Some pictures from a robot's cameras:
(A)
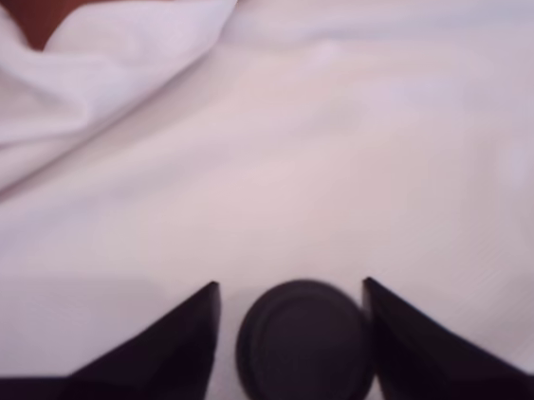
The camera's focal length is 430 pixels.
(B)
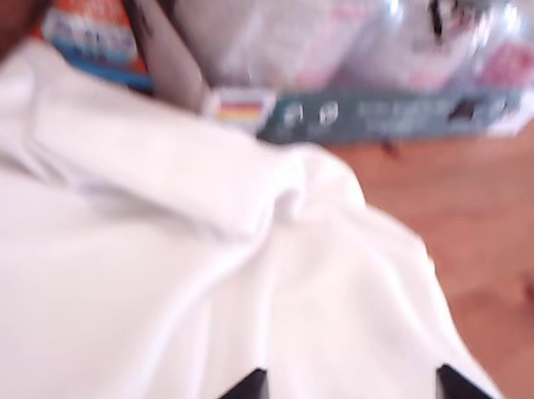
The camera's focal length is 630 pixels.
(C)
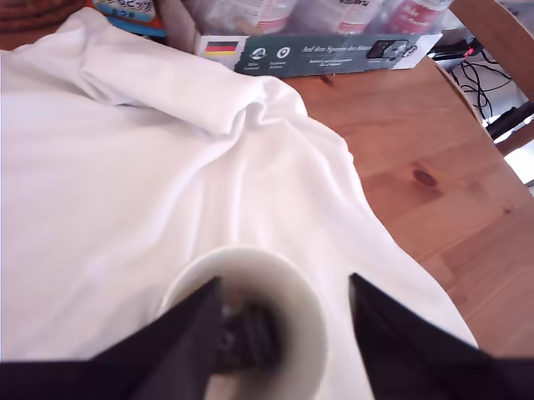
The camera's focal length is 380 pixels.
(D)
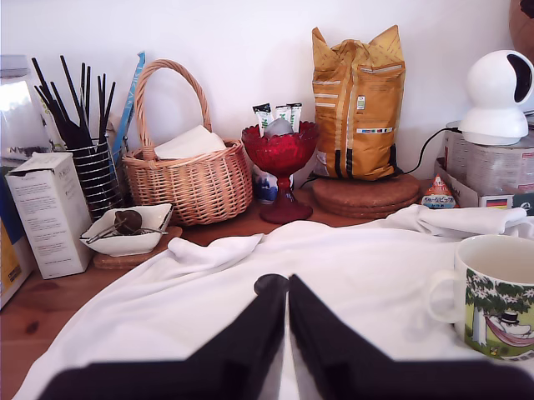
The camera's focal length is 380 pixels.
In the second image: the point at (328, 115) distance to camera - 0.420 meters
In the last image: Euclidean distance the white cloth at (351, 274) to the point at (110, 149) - 0.431 meters
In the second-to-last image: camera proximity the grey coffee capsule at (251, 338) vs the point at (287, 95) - the grey coffee capsule at (251, 338)
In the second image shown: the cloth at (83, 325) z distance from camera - 0.282 meters
